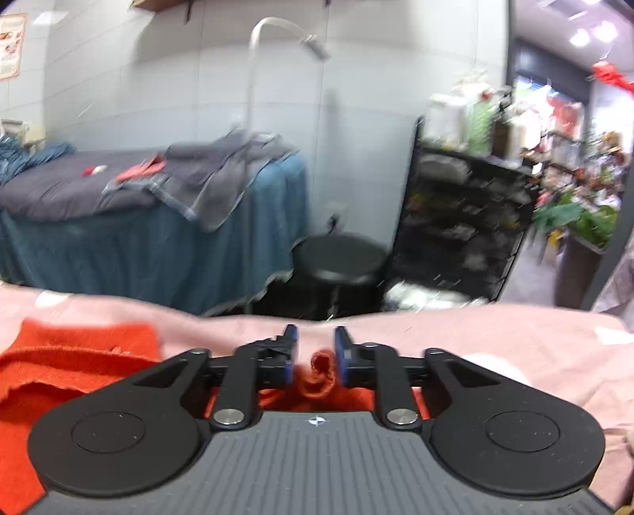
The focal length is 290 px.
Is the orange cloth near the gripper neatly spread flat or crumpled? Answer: Crumpled
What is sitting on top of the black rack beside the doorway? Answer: Bottles and containers
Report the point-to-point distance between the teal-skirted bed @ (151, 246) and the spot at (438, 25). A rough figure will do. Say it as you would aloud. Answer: One thousand three hundred seventeen millimetres
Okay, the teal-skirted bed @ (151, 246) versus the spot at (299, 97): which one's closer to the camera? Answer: The teal-skirted bed @ (151, 246)
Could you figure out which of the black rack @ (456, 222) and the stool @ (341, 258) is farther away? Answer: The stool
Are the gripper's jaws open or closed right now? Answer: The gripper is open, with a gap between its two fingertips.
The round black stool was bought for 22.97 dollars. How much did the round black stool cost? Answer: 22.97 dollars
